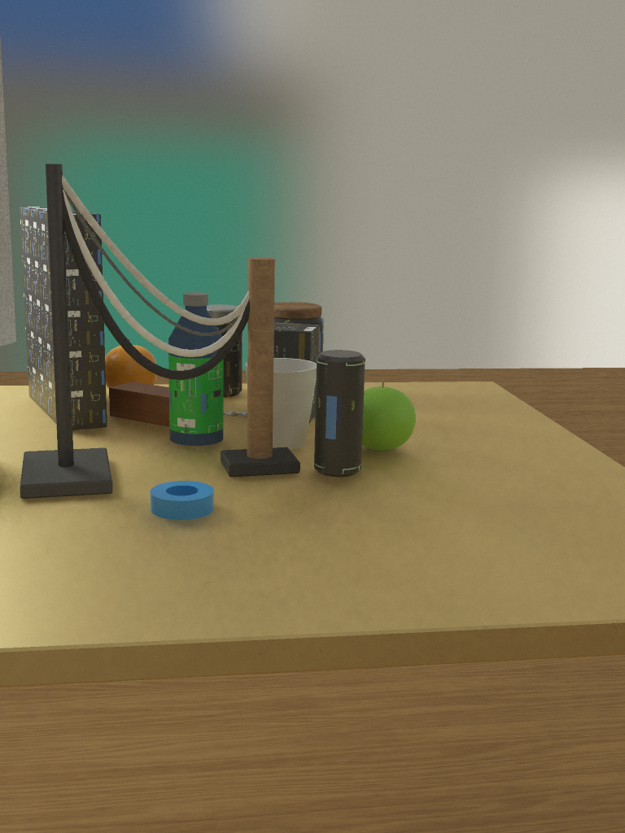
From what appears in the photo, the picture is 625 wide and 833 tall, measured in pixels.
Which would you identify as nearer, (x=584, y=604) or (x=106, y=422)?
(x=584, y=604)

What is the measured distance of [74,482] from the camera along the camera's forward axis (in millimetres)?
981

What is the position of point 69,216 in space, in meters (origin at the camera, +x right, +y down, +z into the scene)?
(-0.244, -0.201, 0.972)

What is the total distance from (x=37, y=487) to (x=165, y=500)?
0.476 feet

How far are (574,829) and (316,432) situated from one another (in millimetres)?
1126

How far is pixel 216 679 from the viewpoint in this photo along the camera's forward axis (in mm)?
2262

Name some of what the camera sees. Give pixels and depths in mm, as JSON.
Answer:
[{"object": "bottle", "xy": [200, 392], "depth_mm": 1158}]

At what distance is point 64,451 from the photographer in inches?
40.31

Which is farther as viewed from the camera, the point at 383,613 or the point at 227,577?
the point at 227,577

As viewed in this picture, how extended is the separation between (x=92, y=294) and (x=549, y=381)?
4.959 metres

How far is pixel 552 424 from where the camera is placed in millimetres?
1317

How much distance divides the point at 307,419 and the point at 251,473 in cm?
13.9

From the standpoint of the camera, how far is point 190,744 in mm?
2004

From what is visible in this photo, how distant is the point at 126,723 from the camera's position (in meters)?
2.075

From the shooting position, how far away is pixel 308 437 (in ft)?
4.014

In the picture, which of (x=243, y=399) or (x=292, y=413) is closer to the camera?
(x=292, y=413)

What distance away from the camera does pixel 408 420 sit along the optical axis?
114.4 cm

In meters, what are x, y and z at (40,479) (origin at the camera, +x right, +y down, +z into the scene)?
(-0.278, 0.064, 0.986)
